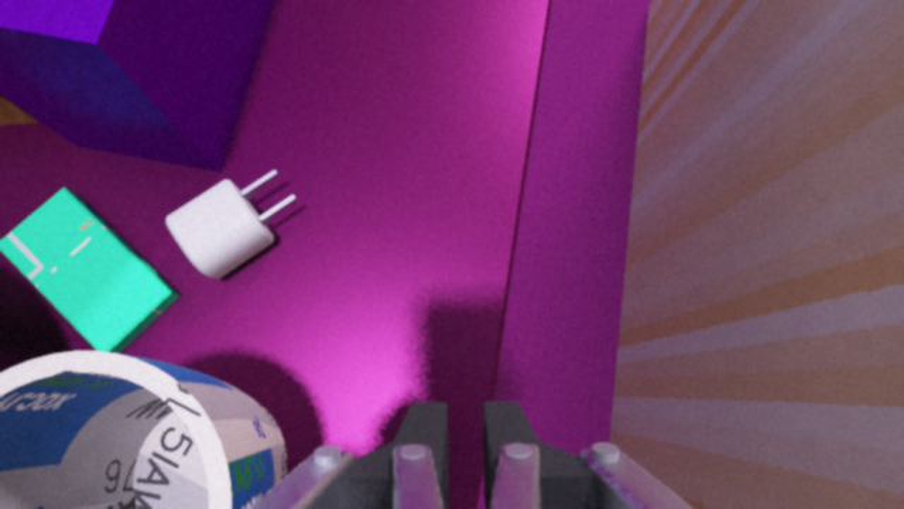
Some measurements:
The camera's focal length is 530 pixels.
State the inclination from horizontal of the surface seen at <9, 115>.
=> 90 deg
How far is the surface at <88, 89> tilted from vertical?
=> 0 deg
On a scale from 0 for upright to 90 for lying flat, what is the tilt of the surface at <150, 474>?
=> 90 deg
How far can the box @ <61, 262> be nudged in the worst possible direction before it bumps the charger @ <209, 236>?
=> 0.015 meters
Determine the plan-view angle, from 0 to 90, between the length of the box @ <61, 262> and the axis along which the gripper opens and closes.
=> 42 deg
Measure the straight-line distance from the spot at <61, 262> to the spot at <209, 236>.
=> 0.062 meters
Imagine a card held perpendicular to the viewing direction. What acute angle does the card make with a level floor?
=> 15 deg
